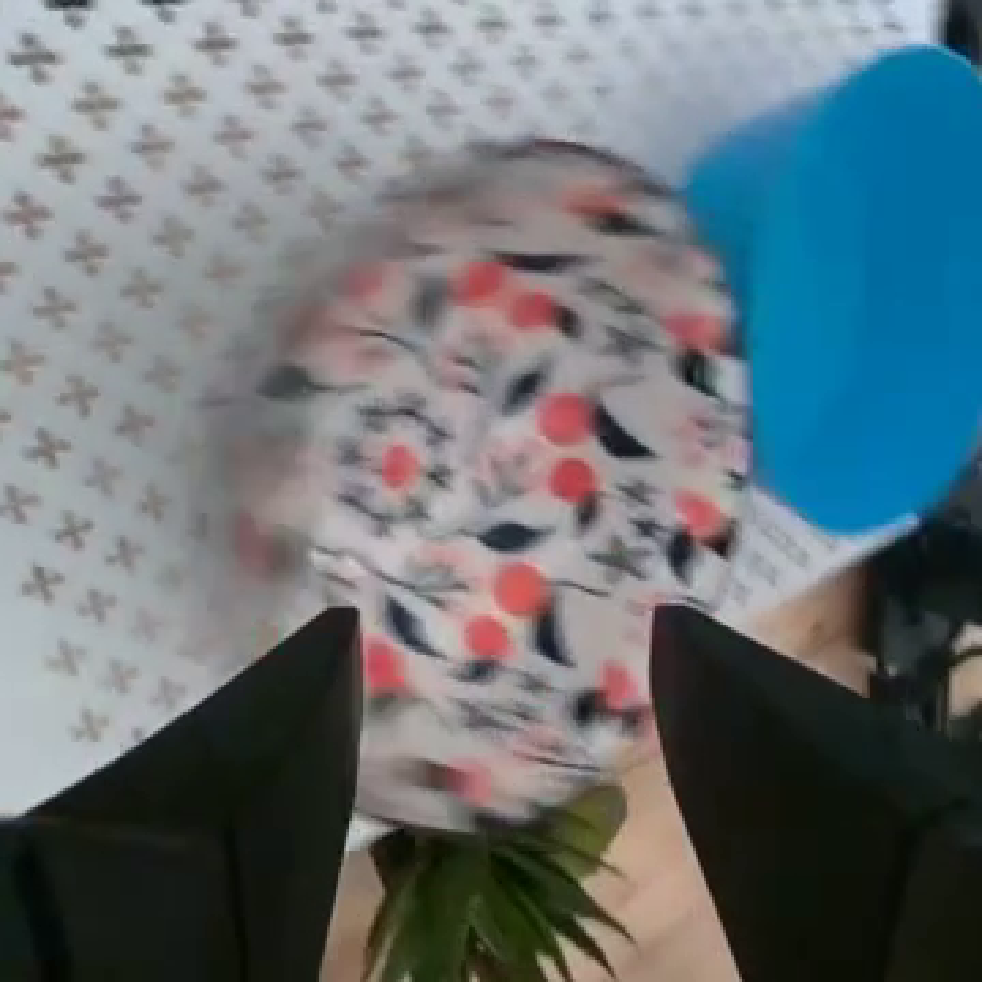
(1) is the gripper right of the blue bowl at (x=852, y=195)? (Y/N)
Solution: N
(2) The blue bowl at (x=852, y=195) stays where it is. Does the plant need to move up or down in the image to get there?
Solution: up
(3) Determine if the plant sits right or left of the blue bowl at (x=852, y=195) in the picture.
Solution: left
